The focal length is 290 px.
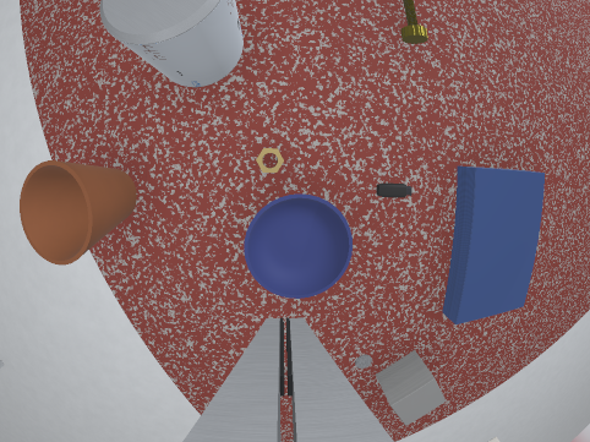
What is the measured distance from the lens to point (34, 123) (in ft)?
2.349

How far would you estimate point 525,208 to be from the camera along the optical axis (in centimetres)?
23.7

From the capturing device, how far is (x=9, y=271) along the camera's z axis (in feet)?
2.660

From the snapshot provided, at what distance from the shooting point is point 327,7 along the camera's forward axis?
212 mm

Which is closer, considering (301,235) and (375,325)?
(301,235)

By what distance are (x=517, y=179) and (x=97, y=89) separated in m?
0.407

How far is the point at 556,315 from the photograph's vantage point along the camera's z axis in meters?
0.319

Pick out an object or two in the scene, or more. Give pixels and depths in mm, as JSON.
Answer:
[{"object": "can", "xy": [176, 10], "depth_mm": 109}, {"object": "cube", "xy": [410, 388], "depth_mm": 248}, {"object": "bowl", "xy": [298, 246], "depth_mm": 250}, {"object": "plug", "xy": [393, 190], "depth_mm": 243}, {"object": "nut", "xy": [261, 161], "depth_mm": 226}, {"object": "cup", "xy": [66, 211], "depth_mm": 187}]

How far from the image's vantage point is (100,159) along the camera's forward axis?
221 mm

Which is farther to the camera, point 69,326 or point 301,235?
point 69,326

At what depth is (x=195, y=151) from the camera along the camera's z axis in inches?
9.03

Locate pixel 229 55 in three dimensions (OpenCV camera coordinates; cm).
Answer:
(-4.6, -11.9, 18.4)

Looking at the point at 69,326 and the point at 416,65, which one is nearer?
the point at 416,65

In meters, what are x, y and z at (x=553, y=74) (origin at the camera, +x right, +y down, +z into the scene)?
(0.335, -0.193, 0.239)

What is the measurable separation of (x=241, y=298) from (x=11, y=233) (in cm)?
121.0

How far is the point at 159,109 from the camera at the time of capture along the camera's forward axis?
0.218 metres

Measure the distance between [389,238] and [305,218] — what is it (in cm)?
8.2
